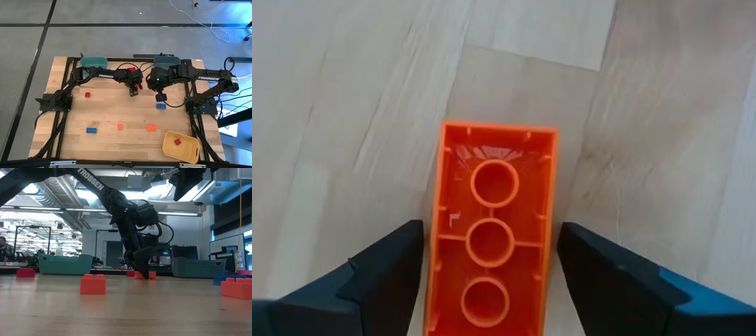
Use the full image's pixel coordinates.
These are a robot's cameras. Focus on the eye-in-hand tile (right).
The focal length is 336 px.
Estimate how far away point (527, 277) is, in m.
0.10
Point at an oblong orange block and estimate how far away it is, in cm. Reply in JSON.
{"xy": [490, 256], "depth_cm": 9.4}
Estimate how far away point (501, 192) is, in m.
0.10
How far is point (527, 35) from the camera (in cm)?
11.1
